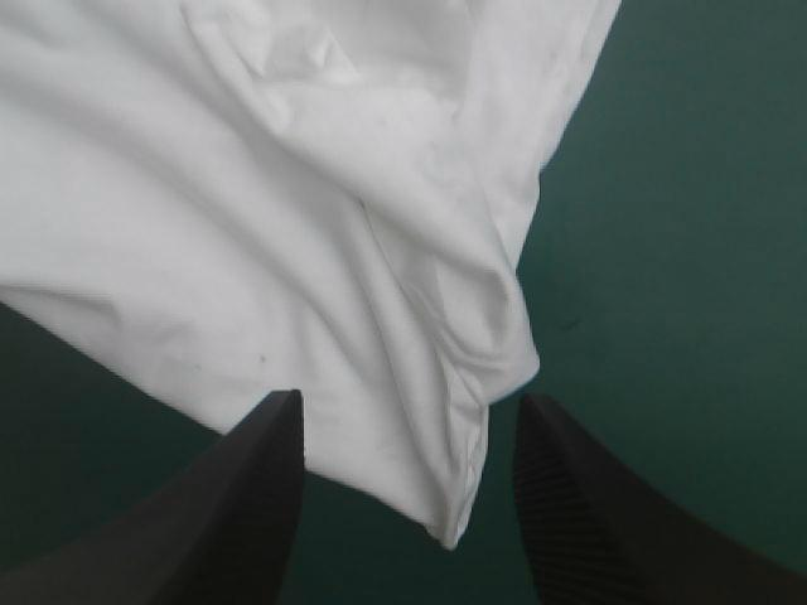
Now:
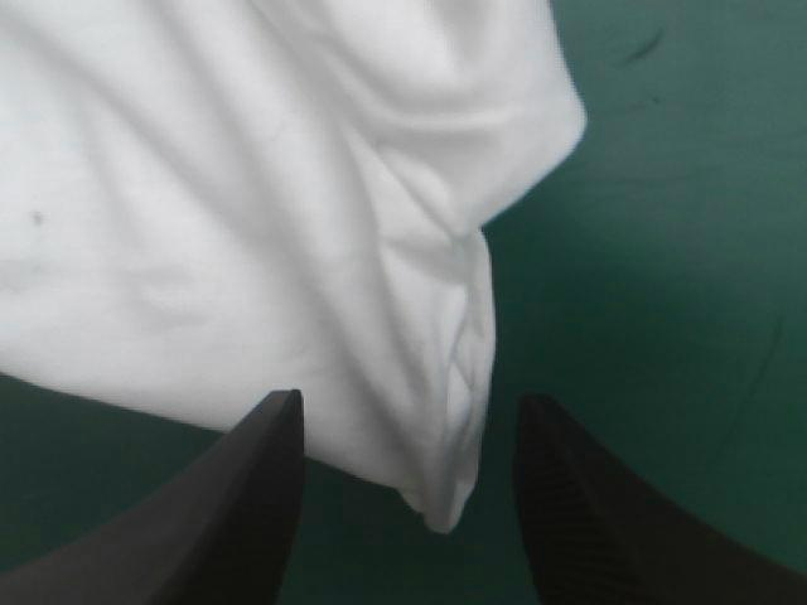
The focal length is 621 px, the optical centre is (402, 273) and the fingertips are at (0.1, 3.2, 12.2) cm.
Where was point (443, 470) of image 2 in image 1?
[457, 514]
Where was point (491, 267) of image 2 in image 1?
[485, 420]
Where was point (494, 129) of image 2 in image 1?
[503, 369]
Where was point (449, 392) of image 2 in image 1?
[467, 475]
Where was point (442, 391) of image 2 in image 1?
[465, 474]
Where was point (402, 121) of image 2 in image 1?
[467, 359]
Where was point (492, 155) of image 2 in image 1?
[500, 377]
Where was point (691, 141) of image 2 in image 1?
[587, 371]
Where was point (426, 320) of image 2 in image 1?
[463, 441]
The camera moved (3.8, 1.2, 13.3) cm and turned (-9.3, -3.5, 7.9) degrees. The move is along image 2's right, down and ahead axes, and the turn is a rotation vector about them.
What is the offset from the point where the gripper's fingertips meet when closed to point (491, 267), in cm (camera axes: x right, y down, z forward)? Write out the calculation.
Same point in image 1: (485, 420)
Lens distortion: small
Corrected for the turn = (485, 420) rotated by (9.3, 3.5, -7.9) degrees = (534, 303)
Disparity in x = 534 - 491 = 43 px
Pixels from centre = 534 - 402 = 132 px
Depth = (focal length × move right - pixels from centre × move ahead) / disparity = (621 × 3.8 - 132 × 13.3) / 43 = (2359.8 - 1755.6) / 43 = 604.2 / 43 = 14.1 cm
Right of the camera = (x - centre x) × depth / focal length = (491 - 402) × 14.1 / 621 = 2.0 cm
Down from the camera = (y - centre y) × depth / focal length = (267 - 273) × 14.1 / 621 = -0.1 cm
From the fingertips = (right, down, depth) - fingertips = (2.0, -0.1, 14.1) - (0.1, 3.2, 12.2) = (1.9, -3.3, 1.9) cm
Would the fingertips close on that exact spot? no
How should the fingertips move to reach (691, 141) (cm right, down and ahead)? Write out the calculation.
Same point in image 1: (587, 371)
Lens distortion: small
Corrected for the turn = (587, 371) rotated by (9.3, 3.5, -7.9) degrees = (632, 241)
Disparity in y = 241 - 141 = 100 px
Pixels from centre = 241 - 273 = -32 px
Depth = (focal length × move down - pixels from centre × move ahead) / disparity = (621 × 1.2 - (-32) × 13.3) / 100 = (745.2 - (-425.6)) / 100 = 1170.8 / 100 = 11.7 cm
Right of the camera = (x - centre x) × depth / focal length = (691 - 402) × 11.7 / 621 = 5.4 cm
Down from the camera = (y - centre y) × depth / focal length = (141 - 273) × 11.7 / 621 = -2.5 cm
From the fingertips = (right, down, depth) - fingertips = (5.4, -2.5, 11.7) - (0.1, 3.2, 12.2) = (5.3, -5.7, -0.5) cm
Would the fingertips close on that exact spot? no
